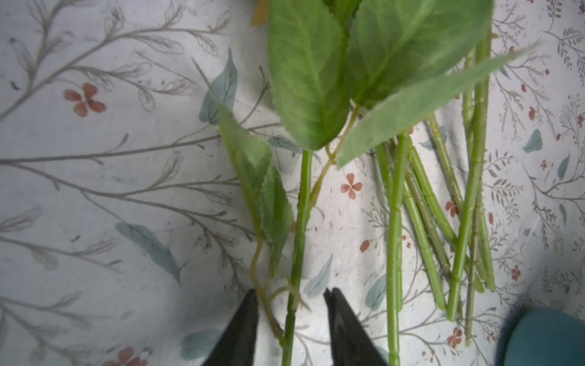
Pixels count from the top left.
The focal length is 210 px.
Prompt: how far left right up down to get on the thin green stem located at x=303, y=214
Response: right: 0.7 cm; up: 2.5 cm

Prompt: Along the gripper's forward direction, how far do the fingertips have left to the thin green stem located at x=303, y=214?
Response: 2.9 cm

